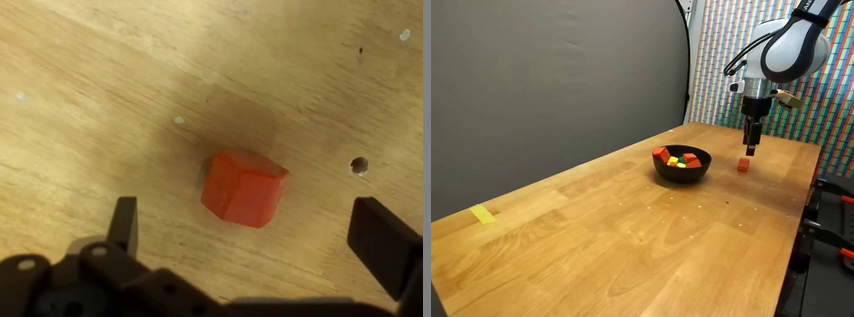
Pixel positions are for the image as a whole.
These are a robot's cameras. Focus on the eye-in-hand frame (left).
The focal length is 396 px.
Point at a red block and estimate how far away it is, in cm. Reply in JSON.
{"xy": [245, 192], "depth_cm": 18.5}
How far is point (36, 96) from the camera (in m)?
0.21
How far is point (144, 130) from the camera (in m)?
0.21
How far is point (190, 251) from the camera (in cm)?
23.6
